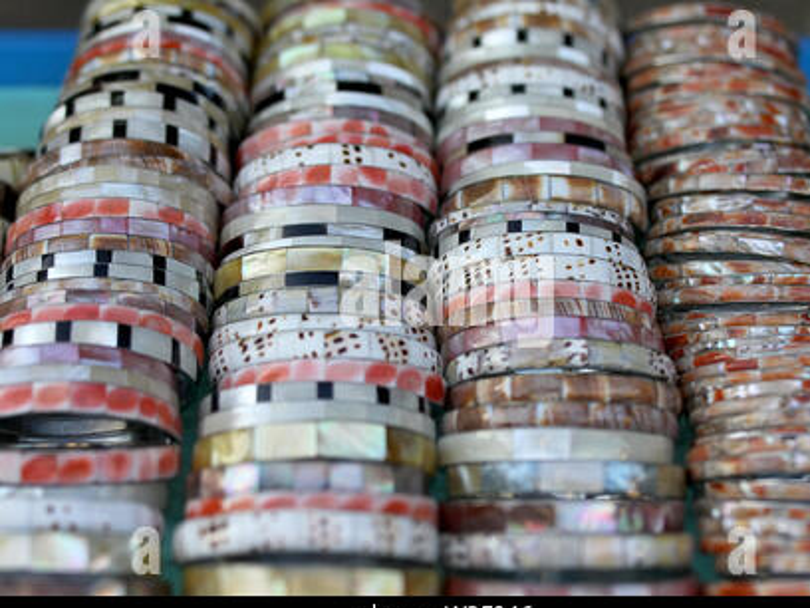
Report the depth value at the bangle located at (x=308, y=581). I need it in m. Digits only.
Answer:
0.439
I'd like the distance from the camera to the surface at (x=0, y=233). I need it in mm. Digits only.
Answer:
547
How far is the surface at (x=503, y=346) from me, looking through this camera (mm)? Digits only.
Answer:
490
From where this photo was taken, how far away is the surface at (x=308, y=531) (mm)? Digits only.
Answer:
441
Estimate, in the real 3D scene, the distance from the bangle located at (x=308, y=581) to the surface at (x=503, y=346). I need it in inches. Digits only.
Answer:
3.8
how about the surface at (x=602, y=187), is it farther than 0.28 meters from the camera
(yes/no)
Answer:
yes
